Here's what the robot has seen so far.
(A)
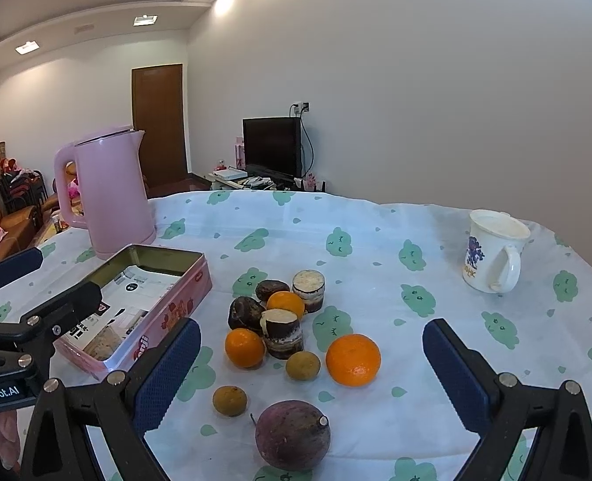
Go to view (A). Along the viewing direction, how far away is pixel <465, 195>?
~1.12 meters
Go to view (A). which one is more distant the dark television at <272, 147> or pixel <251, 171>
pixel <251, 171>
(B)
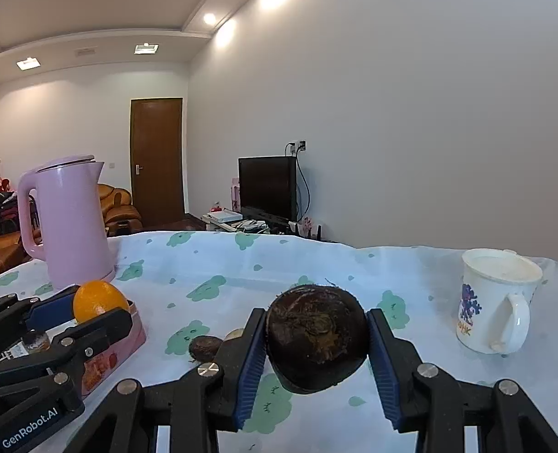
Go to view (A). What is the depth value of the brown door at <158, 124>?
~3.64 meters
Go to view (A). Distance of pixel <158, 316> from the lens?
~0.24 meters
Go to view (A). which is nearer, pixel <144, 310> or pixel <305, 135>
pixel <144, 310>
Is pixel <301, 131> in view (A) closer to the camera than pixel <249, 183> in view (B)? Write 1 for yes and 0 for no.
1
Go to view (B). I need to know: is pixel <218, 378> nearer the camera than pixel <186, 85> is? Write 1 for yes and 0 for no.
1
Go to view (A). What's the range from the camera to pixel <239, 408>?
~0.18 meters
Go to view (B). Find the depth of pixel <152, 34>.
~2.79 meters
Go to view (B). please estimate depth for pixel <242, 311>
~0.35 meters
